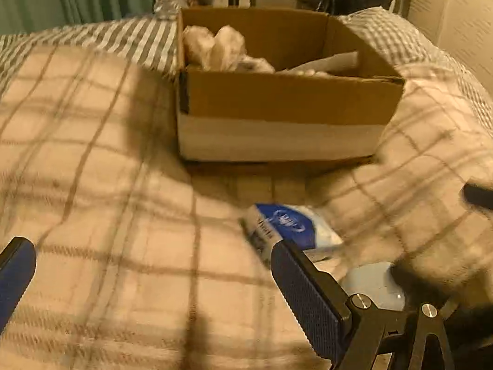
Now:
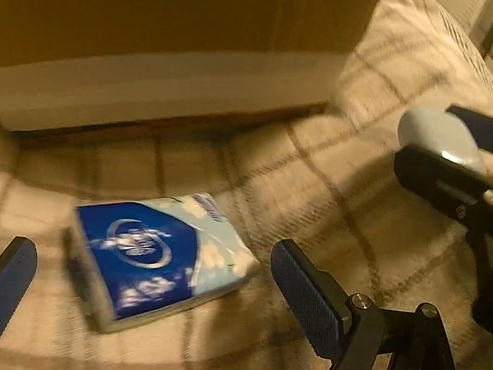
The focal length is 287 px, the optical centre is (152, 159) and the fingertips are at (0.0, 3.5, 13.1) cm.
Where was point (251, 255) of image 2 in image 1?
[337, 235]
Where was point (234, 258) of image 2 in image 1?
[330, 234]
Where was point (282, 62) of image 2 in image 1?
[347, 131]
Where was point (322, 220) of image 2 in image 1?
[372, 219]
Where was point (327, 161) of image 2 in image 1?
[374, 190]
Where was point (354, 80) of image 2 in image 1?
[389, 140]
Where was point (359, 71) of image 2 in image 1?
[393, 134]
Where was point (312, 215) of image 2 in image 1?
[367, 217]
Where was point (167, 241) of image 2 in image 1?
[301, 221]
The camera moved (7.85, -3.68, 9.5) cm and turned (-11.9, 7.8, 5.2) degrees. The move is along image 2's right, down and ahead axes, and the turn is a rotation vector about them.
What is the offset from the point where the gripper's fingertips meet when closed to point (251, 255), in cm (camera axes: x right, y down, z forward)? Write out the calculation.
Match in image 1: (337, 235)
Lens distortion: too large to triangulate
Depth by eye ≈ 11.9 cm
Right of the camera ≈ 4.5 cm
Down from the camera ≈ 4.4 cm
Offset = (right, down, depth) − fingertips = (4.5, 4.4, 11.9) − (0.0, 3.5, 13.1) = (4.5, 0.9, -1.2) cm
Would closing now pinch that exact spot? maybe
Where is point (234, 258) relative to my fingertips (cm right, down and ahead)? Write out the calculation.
Match in image 1: (330, 234)
Lens distortion: too large to triangulate
Depth by eye ≈ 11.3 cm
Right of the camera ≈ 3.5 cm
Down from the camera ≈ 4.2 cm
Offset = (right, down, depth) − fingertips = (3.5, 4.2, 11.3) − (0.0, 3.5, 13.1) = (3.5, 0.7, -1.8) cm
Would closing now pinch that exact spot? maybe
